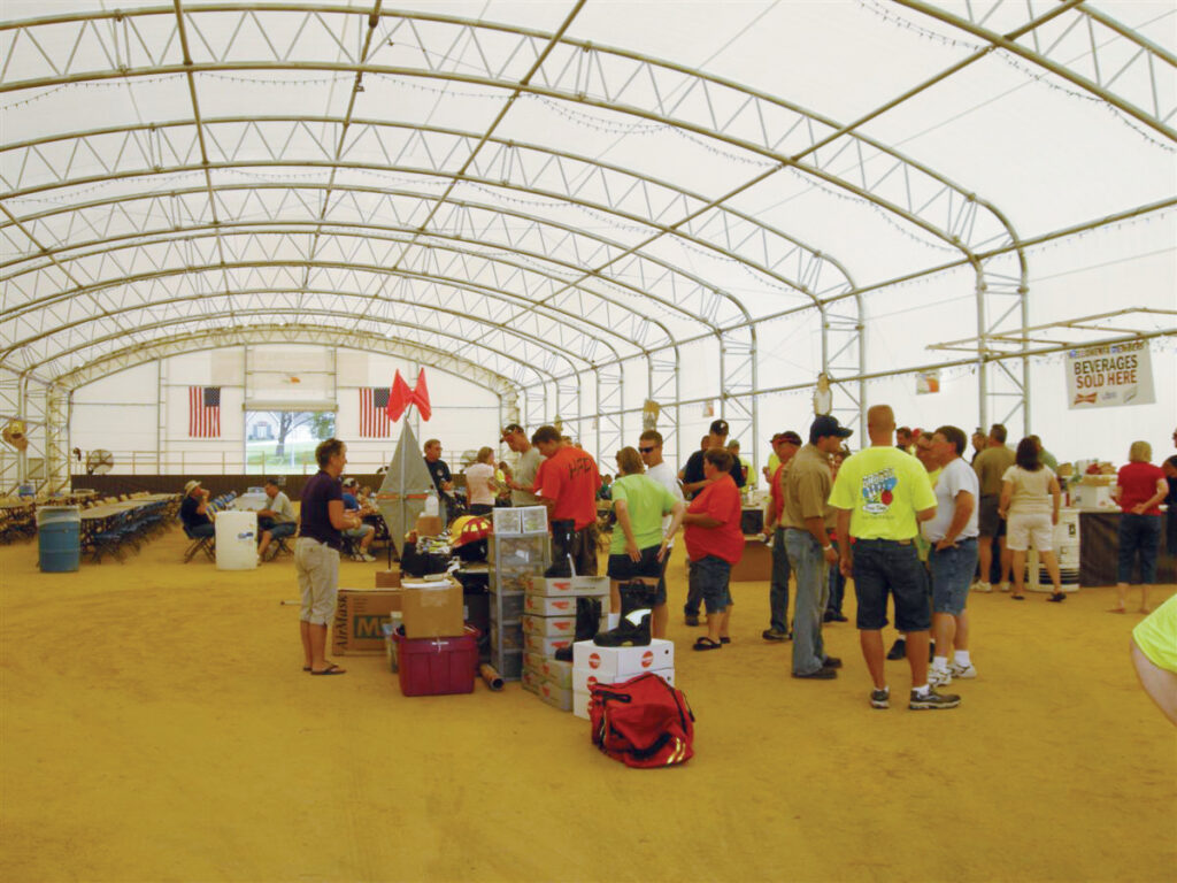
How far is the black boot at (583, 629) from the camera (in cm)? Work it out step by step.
Opposite edges: (594, 597), (568, 661)
True span ≈ 38.4 cm
Span in the image = √((594 - 568)² + (661 - 597)²) = 69 px
Focal length ≈ 970 px
Distance = focal length × true span / span in the image = 970 × 38.4 / 69 = 539.8 cm
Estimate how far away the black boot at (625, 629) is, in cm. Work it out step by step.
Opposite edges: (592, 639), (651, 638)
True span ≈ 29.1 cm
Span in the image = √((651 - 592)² + (639 - 638)²) = 59 px
Distance = focal length × true span / span in the image = 970 × 29.1 / 59 = 478.4 cm
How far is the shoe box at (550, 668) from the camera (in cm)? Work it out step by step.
Opposite edges: (522, 671), (571, 671)
True span ≈ 26.8 cm
Span in the image = 571 - 522 = 49 px
Distance = focal length × true span / span in the image = 970 × 26.8 / 49 = 530.5 cm
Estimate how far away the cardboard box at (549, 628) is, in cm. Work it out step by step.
Opposite edges: (523, 625), (575, 628)
True span ≈ 29.4 cm
Span in the image = √((575 - 523)² + (628 - 625)²) = 52 px
Distance = focal length × true span / span in the image = 970 × 29.4 / 52 = 548.4 cm
